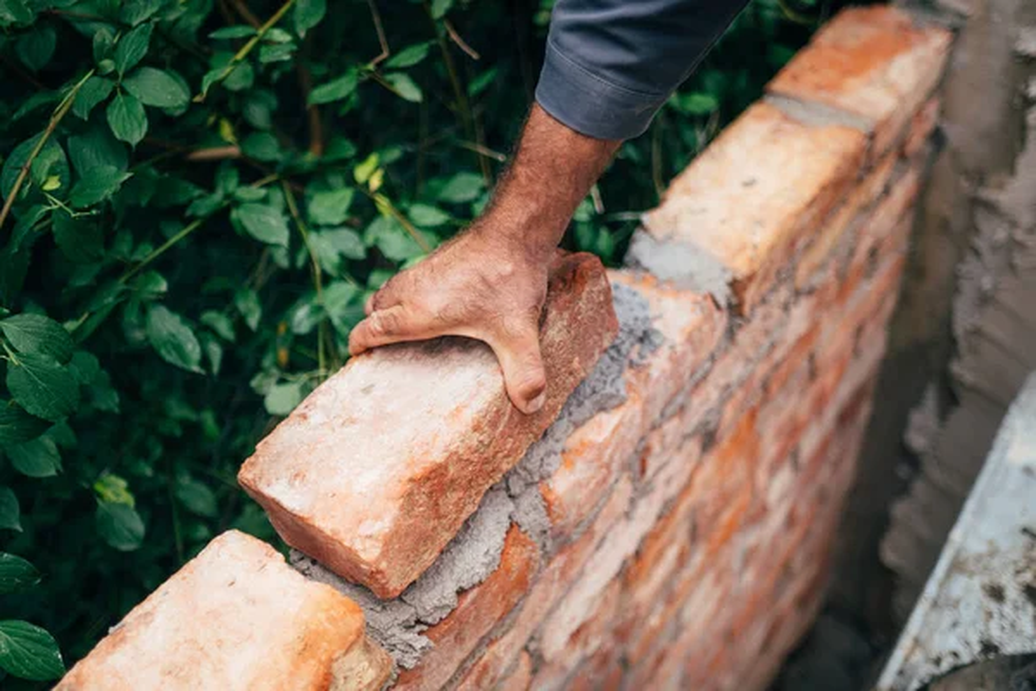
Can I get the width of the brick near 418,441? Answer: 100 millimeters
In this picture, how far from the camera is the brick near 418,441? Answer: 618 millimeters
